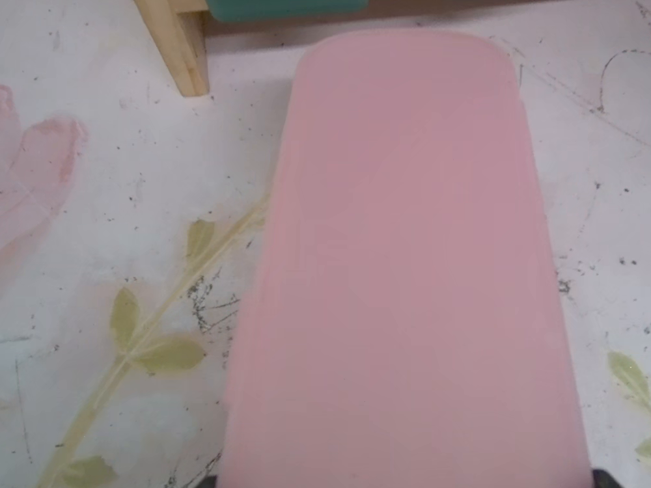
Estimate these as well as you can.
Estimate how far the spot at pixel [340, 414] lies from the pink case at pixel [396, 274] in the physical scene.
(A) 15 millimeters
(B) 33 millimeters

B

Estimate how far the spot at pixel [395, 157] lies from the spot at pixel [467, 283] in the physical scene.
(A) 69 millimeters
(B) 41 millimeters

B

Estimate how far the spot at pixel [497, 412] lies from the spot at pixel [638, 13] in the physical scene.
(A) 591 millimeters
(B) 313 millimeters

B

Estimate how far the spot at pixel [354, 198] lies from the spot at pixel [183, 176] in the physical scene.
(A) 147 millimeters
(B) 268 millimeters

A

Distance of the spot at pixel [467, 283] from camera < 50 millimeters?
(A) Yes
(B) No

B

What is the distance between the camera and the pink case at pixel [396, 274]?
(A) 105 millimeters
(B) 158 millimeters
(C) 239 millimeters

A

How far back from the lens is the spot at pixel [354, 198]?
(A) 55 millimeters
(B) 117 millimeters

B

